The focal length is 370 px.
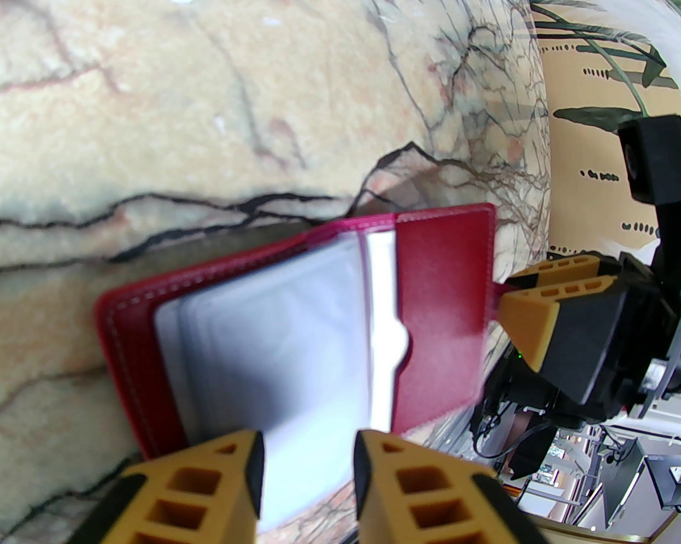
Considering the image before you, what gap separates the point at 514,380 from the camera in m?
0.374

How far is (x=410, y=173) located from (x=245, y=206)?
0.083m

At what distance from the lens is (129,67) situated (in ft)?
0.187

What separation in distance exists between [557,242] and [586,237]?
62mm

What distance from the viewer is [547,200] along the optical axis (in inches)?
19.69

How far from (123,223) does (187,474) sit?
0.056m

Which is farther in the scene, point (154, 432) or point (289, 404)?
point (289, 404)

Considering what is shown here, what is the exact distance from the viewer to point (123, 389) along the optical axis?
6.5 cm

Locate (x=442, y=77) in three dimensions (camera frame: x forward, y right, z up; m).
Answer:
(0.161, 0.054, 0.098)

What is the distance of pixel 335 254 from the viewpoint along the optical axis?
10.2 centimetres

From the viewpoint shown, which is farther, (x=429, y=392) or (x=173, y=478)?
(x=429, y=392)

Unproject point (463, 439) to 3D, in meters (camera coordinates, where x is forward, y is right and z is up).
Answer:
(0.328, 0.129, -0.171)

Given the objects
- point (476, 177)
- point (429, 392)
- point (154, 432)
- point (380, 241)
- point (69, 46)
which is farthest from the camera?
point (476, 177)

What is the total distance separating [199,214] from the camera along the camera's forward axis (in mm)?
79

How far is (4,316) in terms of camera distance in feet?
0.150

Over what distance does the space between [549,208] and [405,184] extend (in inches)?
20.40

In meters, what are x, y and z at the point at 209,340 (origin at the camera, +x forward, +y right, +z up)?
(0.076, -0.028, -0.015)

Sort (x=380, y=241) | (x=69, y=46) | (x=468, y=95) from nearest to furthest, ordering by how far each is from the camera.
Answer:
(x=69, y=46), (x=380, y=241), (x=468, y=95)

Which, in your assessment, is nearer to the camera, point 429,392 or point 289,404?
point 289,404

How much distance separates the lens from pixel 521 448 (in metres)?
0.659

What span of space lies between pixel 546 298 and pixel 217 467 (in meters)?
0.146

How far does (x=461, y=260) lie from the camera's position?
148 mm

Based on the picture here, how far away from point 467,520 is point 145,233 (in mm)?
86
